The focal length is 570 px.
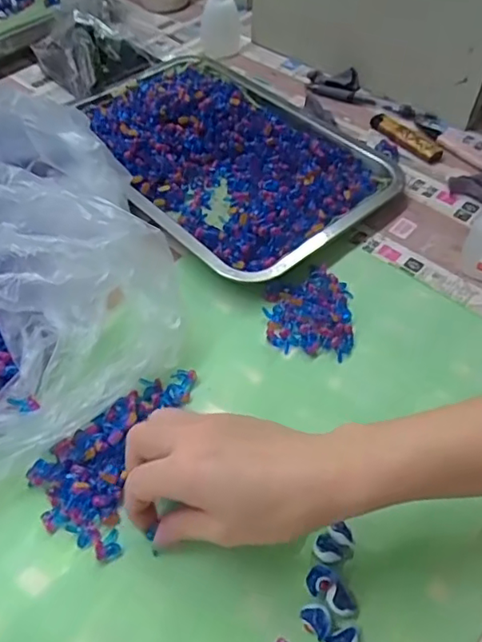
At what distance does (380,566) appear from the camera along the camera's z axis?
0.323 metres

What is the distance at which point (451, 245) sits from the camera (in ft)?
1.595

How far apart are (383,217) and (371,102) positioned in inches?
7.53

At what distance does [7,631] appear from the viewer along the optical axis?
30.0cm

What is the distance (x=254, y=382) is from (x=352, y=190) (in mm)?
216

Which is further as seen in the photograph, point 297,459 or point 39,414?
point 39,414

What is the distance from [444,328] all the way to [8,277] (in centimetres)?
30.7

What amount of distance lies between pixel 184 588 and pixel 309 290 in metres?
0.229

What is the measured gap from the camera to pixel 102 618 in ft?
1.001

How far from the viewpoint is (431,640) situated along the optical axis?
0.992 ft

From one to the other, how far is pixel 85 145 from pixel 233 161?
7.11 inches

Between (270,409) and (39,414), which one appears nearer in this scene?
(39,414)

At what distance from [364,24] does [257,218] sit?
0.559m

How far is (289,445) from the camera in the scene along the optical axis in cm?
29.5

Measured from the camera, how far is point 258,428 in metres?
0.313

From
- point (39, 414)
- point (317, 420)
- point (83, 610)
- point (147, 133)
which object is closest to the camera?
point (83, 610)

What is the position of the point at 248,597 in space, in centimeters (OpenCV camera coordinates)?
(0.3, 14.6, 31.0)

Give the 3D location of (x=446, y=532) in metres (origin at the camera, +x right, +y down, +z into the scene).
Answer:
(0.116, 0.120, 0.336)

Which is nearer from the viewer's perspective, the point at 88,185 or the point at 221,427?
the point at 221,427

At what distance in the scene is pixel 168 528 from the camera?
311 mm

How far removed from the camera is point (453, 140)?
0.576 meters

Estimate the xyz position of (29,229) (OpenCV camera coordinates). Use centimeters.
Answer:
(-13.4, -5.8, 35.2)

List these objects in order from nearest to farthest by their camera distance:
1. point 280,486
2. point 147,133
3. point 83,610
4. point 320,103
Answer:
point 280,486
point 83,610
point 147,133
point 320,103
